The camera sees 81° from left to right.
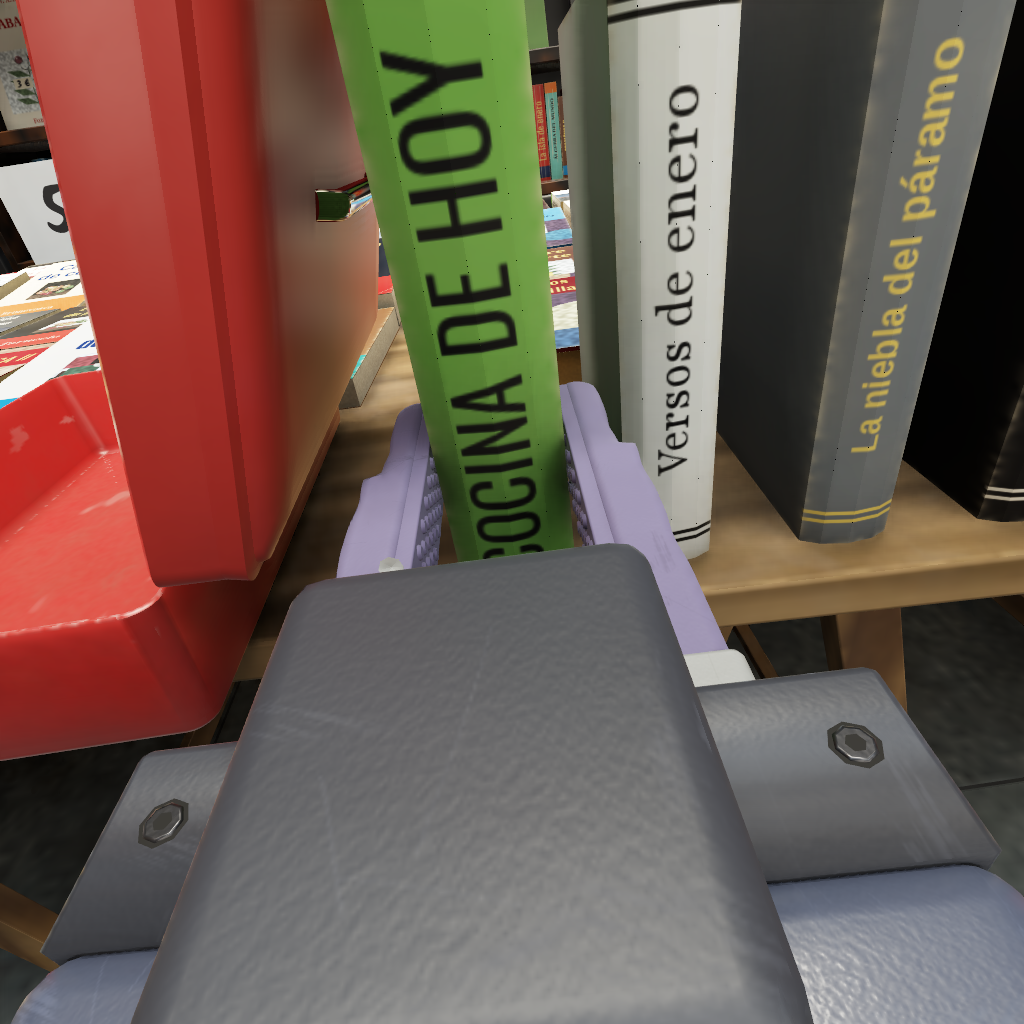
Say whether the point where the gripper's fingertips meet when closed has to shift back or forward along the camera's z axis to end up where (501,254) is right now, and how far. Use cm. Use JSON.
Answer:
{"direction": "back", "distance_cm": 5.5}

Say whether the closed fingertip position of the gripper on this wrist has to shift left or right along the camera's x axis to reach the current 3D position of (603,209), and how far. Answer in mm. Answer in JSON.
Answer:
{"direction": "right", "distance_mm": 31}

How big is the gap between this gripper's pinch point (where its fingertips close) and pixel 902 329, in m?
0.12

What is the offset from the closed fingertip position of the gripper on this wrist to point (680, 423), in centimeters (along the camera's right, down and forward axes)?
(5.7, -0.3, 2.3)

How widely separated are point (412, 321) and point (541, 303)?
0.03m

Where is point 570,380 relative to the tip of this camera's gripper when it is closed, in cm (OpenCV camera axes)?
(3.9, -5.3, 18.9)

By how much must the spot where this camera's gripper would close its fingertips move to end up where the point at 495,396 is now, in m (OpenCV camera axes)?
(0.000, 0.001, -0.040)

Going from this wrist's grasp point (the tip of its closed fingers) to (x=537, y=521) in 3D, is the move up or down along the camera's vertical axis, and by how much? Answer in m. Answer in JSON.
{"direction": "down", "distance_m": 0.028}

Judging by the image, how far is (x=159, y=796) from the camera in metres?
0.06

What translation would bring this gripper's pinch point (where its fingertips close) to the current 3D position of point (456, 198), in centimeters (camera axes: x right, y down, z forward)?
(-0.6, -3.0, -6.1)

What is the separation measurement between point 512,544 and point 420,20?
10.3 cm

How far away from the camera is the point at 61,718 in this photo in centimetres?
16.8

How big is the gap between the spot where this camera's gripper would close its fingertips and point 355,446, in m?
0.20

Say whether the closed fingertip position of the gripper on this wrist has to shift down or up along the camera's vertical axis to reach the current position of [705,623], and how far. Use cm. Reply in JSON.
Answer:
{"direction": "down", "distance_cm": 4.1}

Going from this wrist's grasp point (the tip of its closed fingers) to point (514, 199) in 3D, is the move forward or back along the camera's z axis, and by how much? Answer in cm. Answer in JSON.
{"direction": "back", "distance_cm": 5.9}

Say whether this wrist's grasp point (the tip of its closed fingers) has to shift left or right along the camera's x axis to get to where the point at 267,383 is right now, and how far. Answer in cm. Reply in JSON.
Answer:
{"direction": "left", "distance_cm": 5.1}

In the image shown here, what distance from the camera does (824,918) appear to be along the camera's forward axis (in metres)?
0.04

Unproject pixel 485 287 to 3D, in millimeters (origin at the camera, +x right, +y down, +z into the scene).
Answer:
(-5, -43, 115)

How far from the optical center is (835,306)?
17.6 cm

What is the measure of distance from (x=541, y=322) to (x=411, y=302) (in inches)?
1.04
